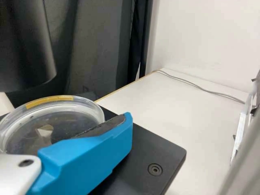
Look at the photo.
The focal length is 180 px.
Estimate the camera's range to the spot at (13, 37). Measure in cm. 9.0 centimeters
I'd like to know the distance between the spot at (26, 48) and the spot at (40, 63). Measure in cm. 1.1 centimeters
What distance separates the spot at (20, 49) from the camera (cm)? 9.4 centimeters
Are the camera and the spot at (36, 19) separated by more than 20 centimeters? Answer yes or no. no
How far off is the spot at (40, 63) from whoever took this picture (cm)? 10.5 centimeters
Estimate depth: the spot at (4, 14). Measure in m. 0.084 meters
